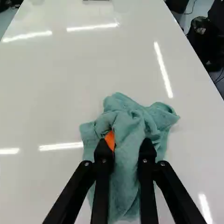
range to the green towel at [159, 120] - 19.4 cm
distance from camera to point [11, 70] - 32.9 cm
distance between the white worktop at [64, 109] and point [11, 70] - 21.0 cm
